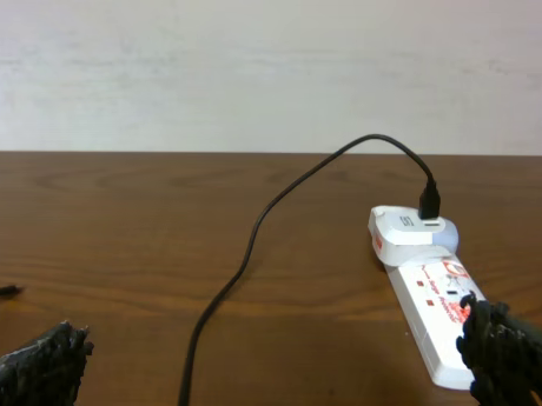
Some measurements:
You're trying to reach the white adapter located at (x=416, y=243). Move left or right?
right
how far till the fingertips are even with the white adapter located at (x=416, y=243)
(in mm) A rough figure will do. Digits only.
212
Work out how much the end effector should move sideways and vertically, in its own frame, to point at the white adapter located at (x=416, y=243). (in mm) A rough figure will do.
right by 132 and down by 89
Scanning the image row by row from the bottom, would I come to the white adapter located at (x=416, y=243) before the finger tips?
no
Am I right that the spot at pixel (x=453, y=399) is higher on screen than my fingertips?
no
